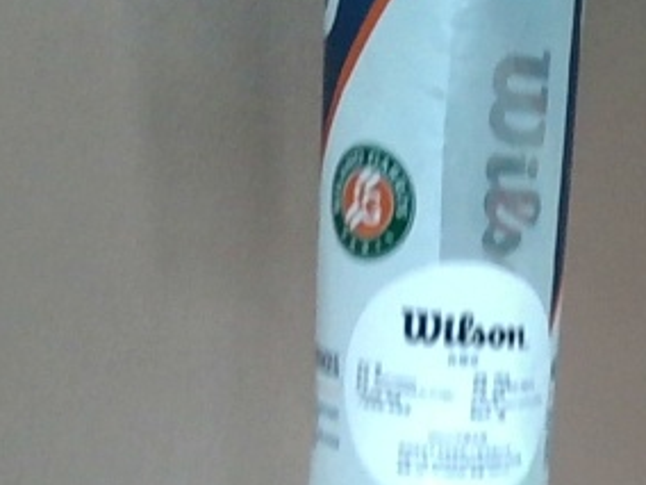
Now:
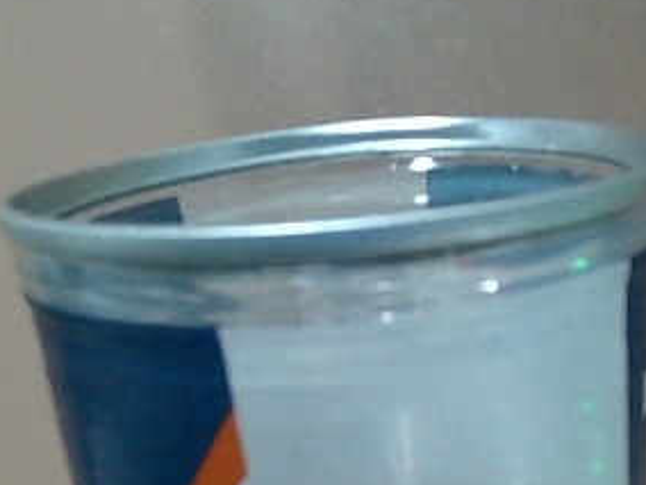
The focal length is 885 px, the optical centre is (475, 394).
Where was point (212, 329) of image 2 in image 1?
moved
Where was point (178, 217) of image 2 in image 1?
out of view
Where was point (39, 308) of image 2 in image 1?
moved
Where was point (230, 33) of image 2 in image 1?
out of view
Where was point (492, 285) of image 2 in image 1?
moved
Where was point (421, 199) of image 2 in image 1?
out of view
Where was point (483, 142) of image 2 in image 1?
out of view
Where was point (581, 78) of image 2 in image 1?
out of view
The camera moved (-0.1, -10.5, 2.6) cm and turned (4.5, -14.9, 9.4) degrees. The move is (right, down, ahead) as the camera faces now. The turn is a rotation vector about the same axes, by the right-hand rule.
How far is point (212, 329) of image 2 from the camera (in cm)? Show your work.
Match in image 1: it moved, so can't triangulate
Estimated depth ≈ 7.5 cm
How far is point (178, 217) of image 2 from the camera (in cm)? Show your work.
Match in image 1: out of view, so can't triangulate
Estimated depth ≈ 16.1 cm
